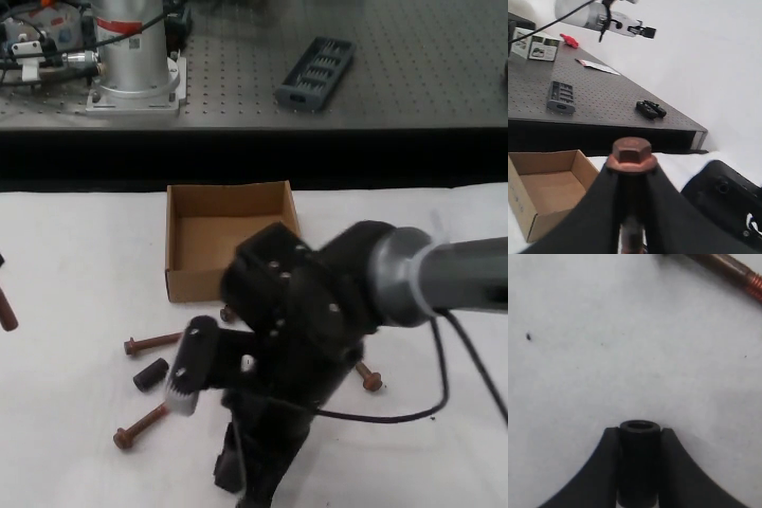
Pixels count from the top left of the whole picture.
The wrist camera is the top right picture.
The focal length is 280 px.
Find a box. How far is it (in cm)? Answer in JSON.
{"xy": [542, 192], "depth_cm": 48.9}
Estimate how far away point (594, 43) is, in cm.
164.8
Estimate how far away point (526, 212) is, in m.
0.39
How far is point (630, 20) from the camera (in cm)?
81.4
